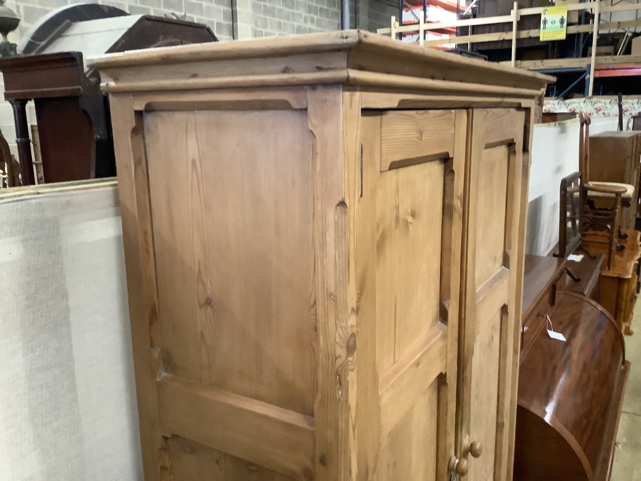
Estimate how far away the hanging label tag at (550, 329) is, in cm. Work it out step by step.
Endpoints: (546, 314), (565, 341)
Real size ≈ 12.1 cm
Size in pixels = √((565 - 546)² + (341 - 314)²) = 33 px
Focal length ≈ 540 px
Depth = focal length · real size / size in pixels = 540 · 12.1 / 33 = 198.0 cm
